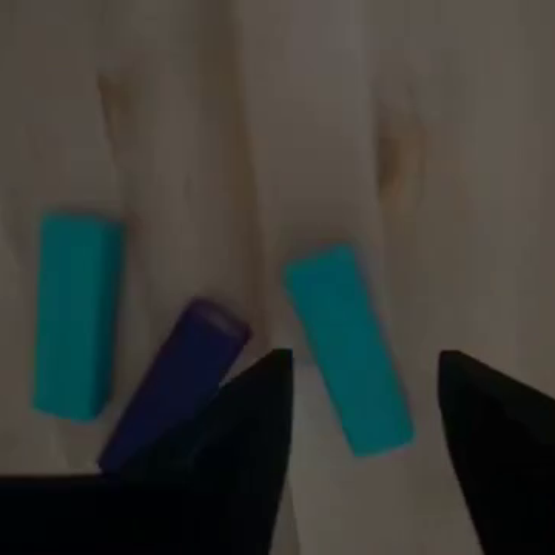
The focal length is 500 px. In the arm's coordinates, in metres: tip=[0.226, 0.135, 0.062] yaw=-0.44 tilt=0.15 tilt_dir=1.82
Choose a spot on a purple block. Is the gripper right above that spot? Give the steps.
Purple block: at (178, 380)
Where the gripper would land: (371, 290)
Offset right in the picture ≈ -0.068 m
Offset up in the picture ≈ -0.034 m
Picture right, in the arm's axes = (cos(yaw), sin(yaw)) = (cos(-0.44), sin(-0.44)) = (0.905, -0.426)
Picture up, in the arm's axes = (-sin(yaw), cos(yaw)) = (0.426, 0.905)
Move = offset right × picture right + offset up × picture up = -0.068 × (0.905, -0.426) + (-0.034) × (0.426, 0.905) = (-0.076, -0.002) m
Target = tip + move = (0.226, 0.135) + (-0.076, -0.002) = (0.150, 0.133) m
Distance to move = √((-0.076)² + (-0.002)²) = 0.076 m
Lined up (within 0.02 m)? 0.076 ≥ 0.02, so no
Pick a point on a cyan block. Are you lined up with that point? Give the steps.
Cyan block: at (349, 347)
Where the gripper would land: (371, 290)
Offset right in the picture ≈ -0.007 m
Offset up in the picture ≈ -0.020 m
Picture right, in the arm's axes = (cos(yaw), sin(yaw)) = (cos(-0.44), sin(-0.44)) = (0.905, -0.426)
Picture up, in the arm's axes = (-sin(yaw), cos(yaw)) = (0.426, 0.905)
Move = offset right × picture right + offset up × picture up = -0.007 × (0.905, -0.426) + (-0.020) × (0.426, 0.905) = (-0.015, -0.015) m
Target = tip + move = (0.226, 0.135) + (-0.015, -0.015) = (0.211, 0.120) m
Distance to move = √((-0.015)² + (-0.015)²) = 0.021 m
Lined up (within 0.02 m)? 0.021 ≥ 0.02, so no
